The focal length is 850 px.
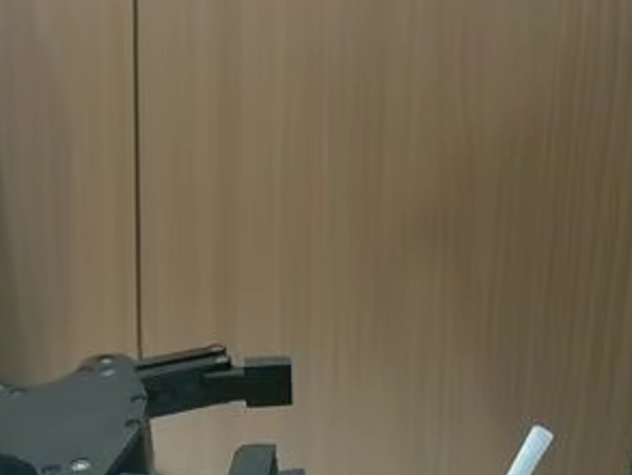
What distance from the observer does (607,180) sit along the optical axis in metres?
0.397

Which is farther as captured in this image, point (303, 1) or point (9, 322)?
point (9, 322)

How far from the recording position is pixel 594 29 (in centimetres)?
39.4

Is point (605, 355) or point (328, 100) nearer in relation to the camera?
point (605, 355)

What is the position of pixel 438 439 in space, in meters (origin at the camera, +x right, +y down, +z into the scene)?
(0.074, 0.121, 0.498)

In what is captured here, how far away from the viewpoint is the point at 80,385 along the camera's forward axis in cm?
30.7

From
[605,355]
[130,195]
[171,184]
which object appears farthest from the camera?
[130,195]

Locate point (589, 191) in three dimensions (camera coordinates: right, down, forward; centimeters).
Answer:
(13.4, -2.3, 40.4)

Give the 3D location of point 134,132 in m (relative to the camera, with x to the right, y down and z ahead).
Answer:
(-0.143, -0.083, 0.698)

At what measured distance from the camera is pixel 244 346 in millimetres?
630

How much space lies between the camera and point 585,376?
417 mm

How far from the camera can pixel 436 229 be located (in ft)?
1.578

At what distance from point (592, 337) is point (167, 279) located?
38.1cm

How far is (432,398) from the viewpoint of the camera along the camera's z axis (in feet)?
1.630

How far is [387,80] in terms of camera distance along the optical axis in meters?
0.495

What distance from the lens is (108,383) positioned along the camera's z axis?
0.308 metres

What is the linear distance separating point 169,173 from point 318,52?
0.190m

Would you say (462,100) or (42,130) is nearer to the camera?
(462,100)

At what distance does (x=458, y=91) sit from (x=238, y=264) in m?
0.234

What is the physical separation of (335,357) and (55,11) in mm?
417

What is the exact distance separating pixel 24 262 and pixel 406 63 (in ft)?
1.762

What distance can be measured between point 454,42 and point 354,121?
0.087 m

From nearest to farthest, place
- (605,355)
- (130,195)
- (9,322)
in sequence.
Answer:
(605,355)
(130,195)
(9,322)
